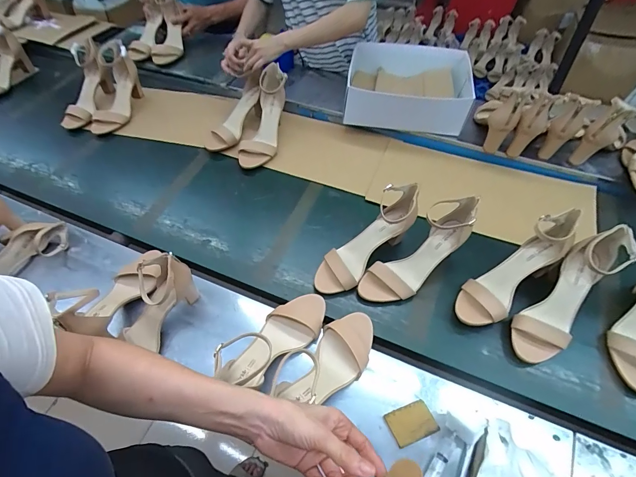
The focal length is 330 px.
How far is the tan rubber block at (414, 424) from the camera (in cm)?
53.3
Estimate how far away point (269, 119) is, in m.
0.859
